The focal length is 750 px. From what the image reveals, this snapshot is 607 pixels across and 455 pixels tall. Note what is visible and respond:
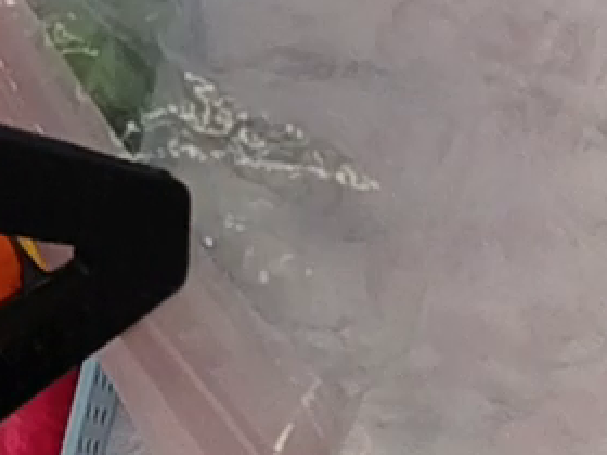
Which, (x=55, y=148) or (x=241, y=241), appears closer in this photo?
(x=55, y=148)

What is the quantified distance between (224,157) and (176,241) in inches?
11.90

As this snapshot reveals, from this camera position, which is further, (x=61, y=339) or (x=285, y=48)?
(x=285, y=48)

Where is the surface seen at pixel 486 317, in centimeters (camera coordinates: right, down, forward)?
(9.4, 4.7, 37.5)

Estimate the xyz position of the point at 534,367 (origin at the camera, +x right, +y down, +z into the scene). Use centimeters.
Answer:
(11.7, 7.2, 36.6)

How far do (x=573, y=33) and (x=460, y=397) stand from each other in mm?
234

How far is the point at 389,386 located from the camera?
363 millimetres

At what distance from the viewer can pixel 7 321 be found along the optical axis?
0.265ft

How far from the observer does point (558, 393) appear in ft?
1.184

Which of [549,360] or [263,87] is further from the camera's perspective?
[263,87]

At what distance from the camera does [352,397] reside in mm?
361

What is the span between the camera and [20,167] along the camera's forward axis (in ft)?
0.237

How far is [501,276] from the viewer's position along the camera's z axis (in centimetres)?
38.3

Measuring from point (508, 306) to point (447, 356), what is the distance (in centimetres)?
4.2

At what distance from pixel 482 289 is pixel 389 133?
4.00 inches

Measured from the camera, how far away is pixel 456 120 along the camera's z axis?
416 mm

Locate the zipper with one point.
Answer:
(213, 417)

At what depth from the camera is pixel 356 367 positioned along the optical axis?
1.201 feet
